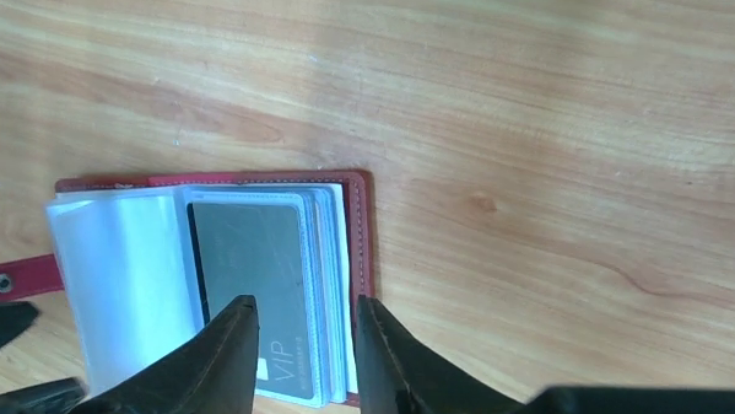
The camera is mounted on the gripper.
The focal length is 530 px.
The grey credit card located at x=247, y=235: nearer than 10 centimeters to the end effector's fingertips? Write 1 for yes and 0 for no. 1
